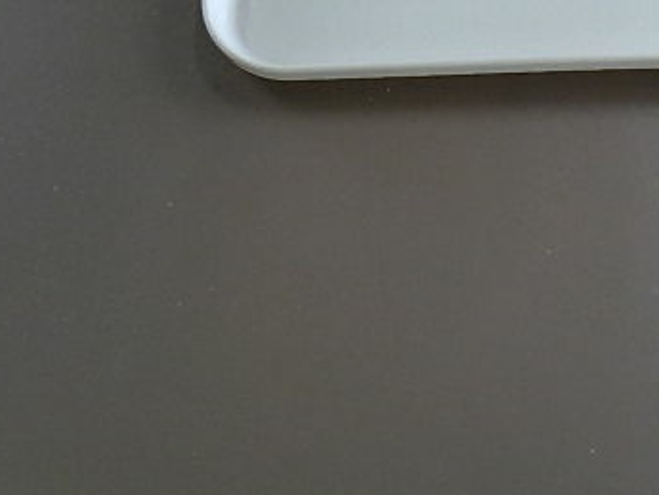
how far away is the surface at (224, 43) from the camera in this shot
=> Around 13.4in
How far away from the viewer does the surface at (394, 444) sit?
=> Around 11.2in
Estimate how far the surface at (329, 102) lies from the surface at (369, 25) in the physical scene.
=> Around 1.4in
